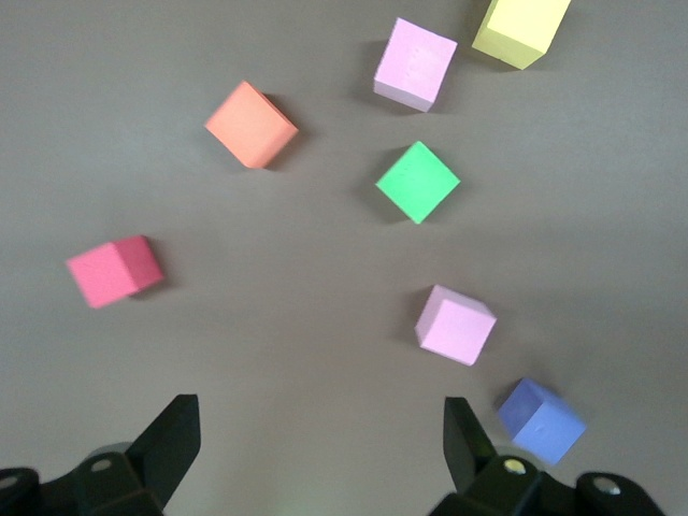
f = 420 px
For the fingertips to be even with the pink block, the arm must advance twenty-nine centimetres.
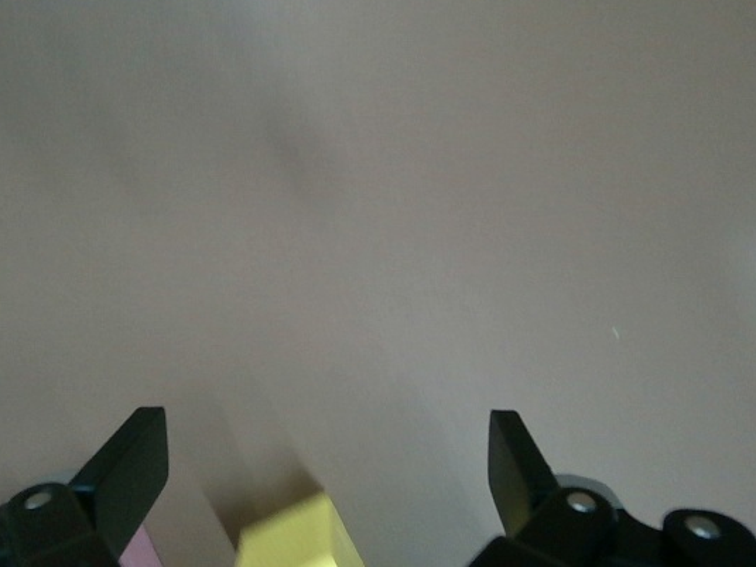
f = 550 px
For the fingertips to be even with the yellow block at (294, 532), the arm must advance fifteen centimetres.
